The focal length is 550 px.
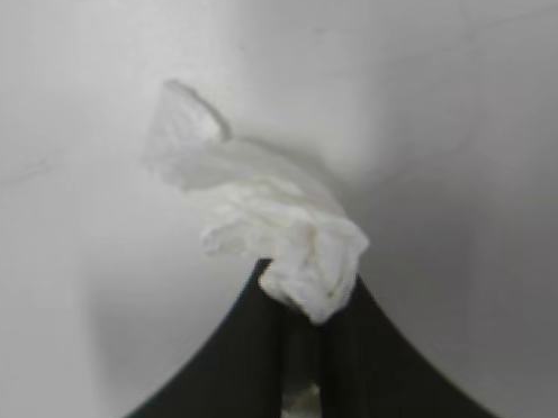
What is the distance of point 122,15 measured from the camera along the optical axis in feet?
0.374

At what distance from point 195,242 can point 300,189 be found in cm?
3.0

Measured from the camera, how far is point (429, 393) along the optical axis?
71 millimetres

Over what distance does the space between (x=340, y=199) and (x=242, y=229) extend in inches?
0.97

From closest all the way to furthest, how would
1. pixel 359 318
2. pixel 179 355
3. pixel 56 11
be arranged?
pixel 359 318, pixel 56 11, pixel 179 355

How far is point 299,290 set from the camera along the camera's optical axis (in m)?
0.104

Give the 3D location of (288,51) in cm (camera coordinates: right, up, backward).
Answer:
(0.2, 3.3, -11.6)

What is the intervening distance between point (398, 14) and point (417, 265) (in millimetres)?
58

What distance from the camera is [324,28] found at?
114mm

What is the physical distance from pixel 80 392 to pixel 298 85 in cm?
9.4

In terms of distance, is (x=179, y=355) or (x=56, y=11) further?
(x=179, y=355)

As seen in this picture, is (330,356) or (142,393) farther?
(142,393)

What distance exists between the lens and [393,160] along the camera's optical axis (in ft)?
0.406

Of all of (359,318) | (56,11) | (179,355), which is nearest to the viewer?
(359,318)

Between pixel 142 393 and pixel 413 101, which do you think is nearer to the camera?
pixel 413 101

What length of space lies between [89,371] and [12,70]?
2.91 inches

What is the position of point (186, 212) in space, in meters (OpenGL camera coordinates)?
(-0.021, -0.001, -0.128)

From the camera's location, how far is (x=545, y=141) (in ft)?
0.399

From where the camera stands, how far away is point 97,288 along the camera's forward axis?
135 mm

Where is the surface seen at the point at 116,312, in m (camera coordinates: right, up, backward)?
(-0.039, -0.025, -0.137)

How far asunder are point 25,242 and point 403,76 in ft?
0.306

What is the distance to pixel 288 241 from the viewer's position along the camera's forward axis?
110 millimetres

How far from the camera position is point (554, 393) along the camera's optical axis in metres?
0.144
